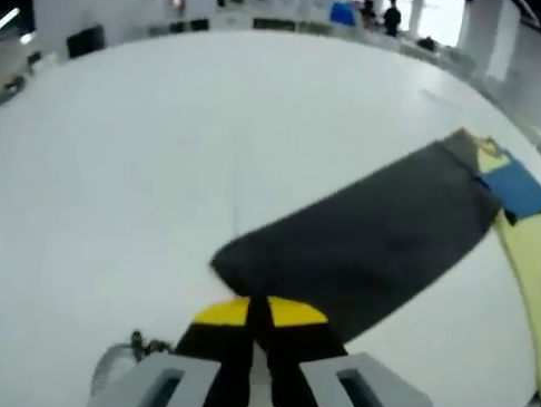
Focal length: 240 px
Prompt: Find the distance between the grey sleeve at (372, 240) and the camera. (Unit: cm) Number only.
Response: 15.5

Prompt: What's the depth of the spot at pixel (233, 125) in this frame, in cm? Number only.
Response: 23.7

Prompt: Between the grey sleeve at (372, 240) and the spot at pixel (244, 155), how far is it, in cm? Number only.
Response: 12.7

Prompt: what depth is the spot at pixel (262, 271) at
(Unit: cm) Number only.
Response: 13.4

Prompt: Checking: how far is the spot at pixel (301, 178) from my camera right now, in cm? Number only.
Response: 19.1

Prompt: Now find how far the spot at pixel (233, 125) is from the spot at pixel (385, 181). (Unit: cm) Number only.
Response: 16.2

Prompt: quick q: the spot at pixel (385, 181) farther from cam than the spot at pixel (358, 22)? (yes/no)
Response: no

